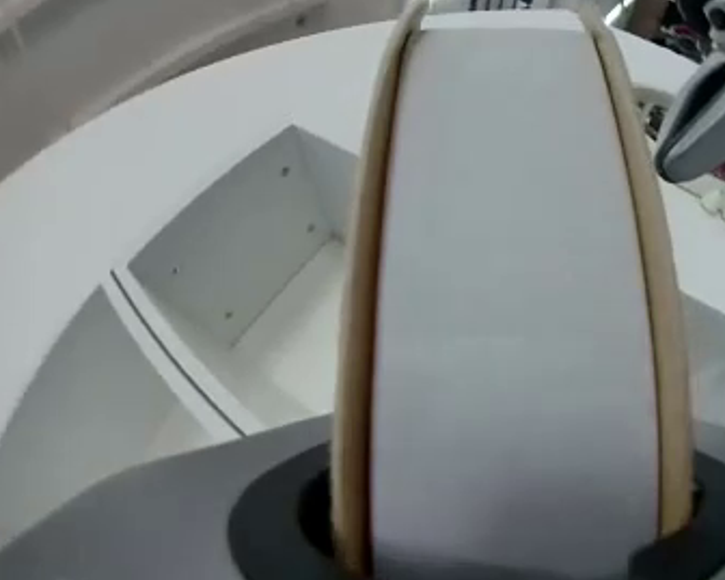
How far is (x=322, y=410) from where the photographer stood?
48.9 centimetres

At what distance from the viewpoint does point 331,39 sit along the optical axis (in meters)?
1.115

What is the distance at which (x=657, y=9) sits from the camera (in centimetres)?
240.5

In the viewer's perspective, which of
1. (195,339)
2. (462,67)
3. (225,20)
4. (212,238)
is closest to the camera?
(462,67)

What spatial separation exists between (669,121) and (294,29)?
4619 mm

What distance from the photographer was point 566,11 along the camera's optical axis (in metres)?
1.188

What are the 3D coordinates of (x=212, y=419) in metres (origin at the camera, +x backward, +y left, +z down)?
(-0.261, 0.120, 0.099)

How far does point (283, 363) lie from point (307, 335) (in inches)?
2.21

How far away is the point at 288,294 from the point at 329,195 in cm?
19.0

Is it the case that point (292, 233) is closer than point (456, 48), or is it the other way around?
point (456, 48)

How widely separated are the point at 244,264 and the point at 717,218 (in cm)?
104.2

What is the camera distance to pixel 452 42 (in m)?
0.076

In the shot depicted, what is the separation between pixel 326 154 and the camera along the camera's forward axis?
0.408m

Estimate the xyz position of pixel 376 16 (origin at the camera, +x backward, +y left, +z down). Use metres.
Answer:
(-3.681, 0.111, -3.670)

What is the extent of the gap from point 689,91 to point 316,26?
4.743 metres

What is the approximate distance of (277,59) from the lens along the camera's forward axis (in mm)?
1073

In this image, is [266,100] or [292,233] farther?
[266,100]

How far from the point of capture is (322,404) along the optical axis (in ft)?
1.619

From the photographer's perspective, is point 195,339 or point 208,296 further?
point 208,296

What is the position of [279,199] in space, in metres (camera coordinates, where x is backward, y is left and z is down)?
(-0.473, 0.121, -0.124)

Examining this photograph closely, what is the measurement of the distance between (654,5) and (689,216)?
557.7 centimetres

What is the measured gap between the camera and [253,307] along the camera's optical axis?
0.552m

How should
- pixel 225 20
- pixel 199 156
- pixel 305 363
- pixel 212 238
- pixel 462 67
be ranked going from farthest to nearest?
1. pixel 225 20
2. pixel 199 156
3. pixel 305 363
4. pixel 212 238
5. pixel 462 67
